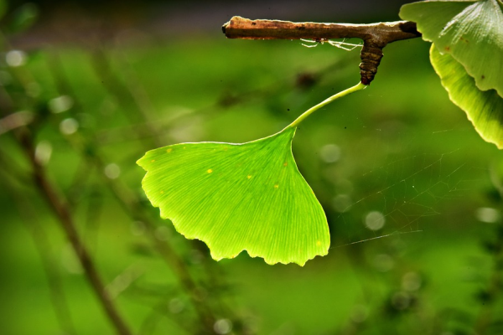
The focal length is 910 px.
| lens-to-branch fork seen at column 328, row 33 distance | 27.1 centimetres |
| sensor-to-ginkgo leaf seen at column 238, row 198 distance | 29.5 centimetres |
| true distance the ginkgo leaf seen at column 238, row 198 to pixel column 200, row 177 | 1.4 centimetres |
